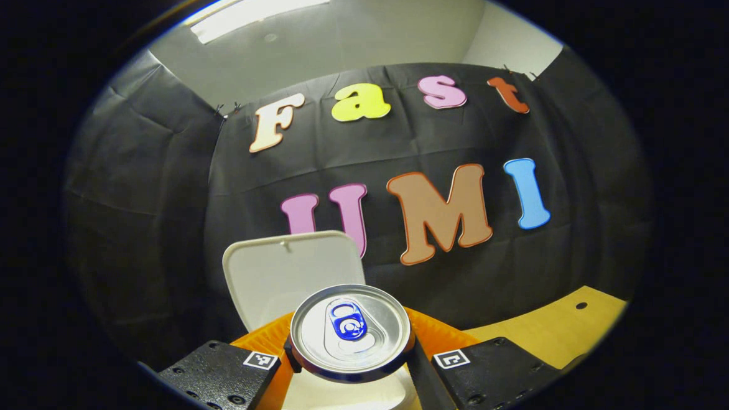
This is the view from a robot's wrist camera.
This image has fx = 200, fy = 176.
Operator: how far the spot at 278,107 from the spot at 271,157
Use centimetres.
Robot: 31.1 centimetres
Operator: From where this photo was taken, how far away is the spot at 345,74? Use centimetres.
Robot: 75.6 centimetres
Operator: How far away does the spot at 278,107 sit from the point where this was shot? Use centimetres.
Robot: 75.2 centimetres
Operator: Tell me which of the spot at 468,299 and the spot at 242,190 sits nearer to the lens.
Robot: the spot at 468,299
Operator: What distance is the spot at 344,181 from the camera at? Use centimetres.
Robot: 62.6 centimetres
